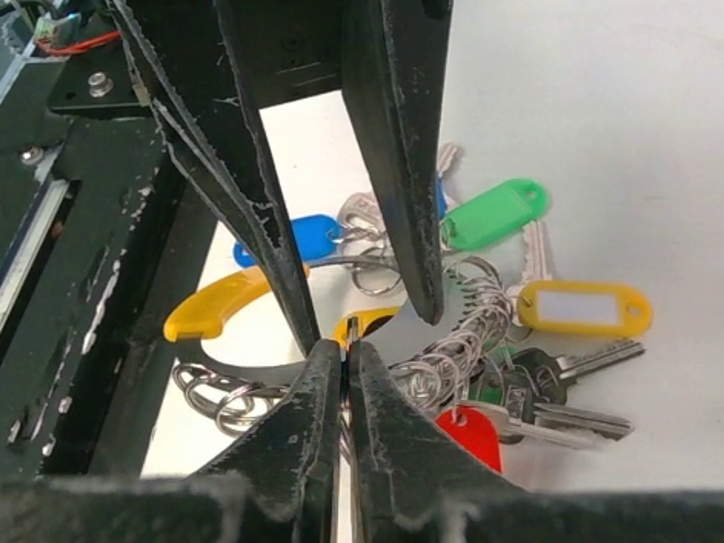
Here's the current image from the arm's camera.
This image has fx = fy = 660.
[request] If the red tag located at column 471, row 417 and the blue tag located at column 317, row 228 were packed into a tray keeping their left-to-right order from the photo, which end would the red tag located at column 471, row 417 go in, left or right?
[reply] right
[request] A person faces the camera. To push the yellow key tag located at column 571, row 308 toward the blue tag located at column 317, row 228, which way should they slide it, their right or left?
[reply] right
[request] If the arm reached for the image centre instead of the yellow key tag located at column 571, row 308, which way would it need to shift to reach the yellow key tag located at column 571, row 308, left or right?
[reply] right
